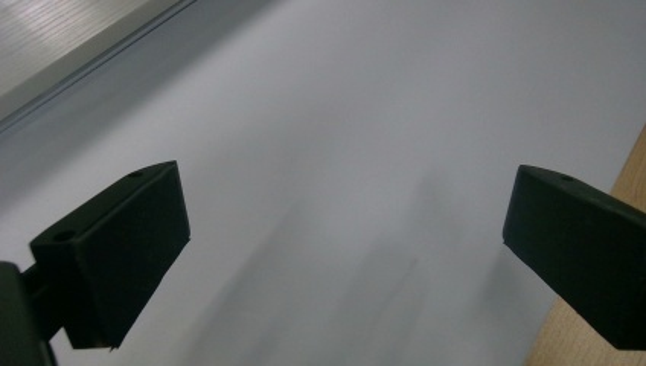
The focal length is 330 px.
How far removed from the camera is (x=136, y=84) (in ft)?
0.578

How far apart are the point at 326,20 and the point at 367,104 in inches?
2.65

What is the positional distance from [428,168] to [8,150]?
199 millimetres

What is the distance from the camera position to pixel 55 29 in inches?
7.00

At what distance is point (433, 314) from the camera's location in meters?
0.115

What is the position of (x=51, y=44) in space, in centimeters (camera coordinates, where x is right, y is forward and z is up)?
(-14.3, 17.2, 7.2)

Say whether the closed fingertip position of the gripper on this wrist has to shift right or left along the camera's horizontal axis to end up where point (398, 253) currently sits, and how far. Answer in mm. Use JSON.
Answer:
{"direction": "right", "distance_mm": 19}

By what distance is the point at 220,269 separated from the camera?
0.415 feet

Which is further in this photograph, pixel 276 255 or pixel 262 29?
pixel 262 29

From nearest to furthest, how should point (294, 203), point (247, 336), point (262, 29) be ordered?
point (247, 336), point (294, 203), point (262, 29)

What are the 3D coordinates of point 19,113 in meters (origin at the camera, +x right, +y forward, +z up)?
(-0.151, 0.164, 0.035)

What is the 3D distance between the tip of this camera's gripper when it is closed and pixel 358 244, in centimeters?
2.8

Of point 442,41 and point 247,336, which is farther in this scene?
point 442,41

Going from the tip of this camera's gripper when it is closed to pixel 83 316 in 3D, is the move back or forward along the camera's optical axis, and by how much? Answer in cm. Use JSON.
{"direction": "back", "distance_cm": 5.1}

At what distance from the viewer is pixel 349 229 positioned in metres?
0.132

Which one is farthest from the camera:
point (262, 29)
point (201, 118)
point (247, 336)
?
point (262, 29)

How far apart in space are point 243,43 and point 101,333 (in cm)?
16.6

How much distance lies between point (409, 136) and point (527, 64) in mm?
80

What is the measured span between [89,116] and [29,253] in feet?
0.233

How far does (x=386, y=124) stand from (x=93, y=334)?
0.132m

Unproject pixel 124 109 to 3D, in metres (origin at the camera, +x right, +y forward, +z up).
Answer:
(-0.102, 0.168, 0.038)

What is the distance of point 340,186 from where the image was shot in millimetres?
141

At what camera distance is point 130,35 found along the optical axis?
186 millimetres

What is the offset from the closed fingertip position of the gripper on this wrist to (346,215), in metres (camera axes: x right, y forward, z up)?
(0.000, 0.023, -0.011)

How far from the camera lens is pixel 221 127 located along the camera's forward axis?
0.524 feet

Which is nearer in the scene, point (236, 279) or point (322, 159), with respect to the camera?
point (236, 279)

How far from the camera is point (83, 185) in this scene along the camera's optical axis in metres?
0.148
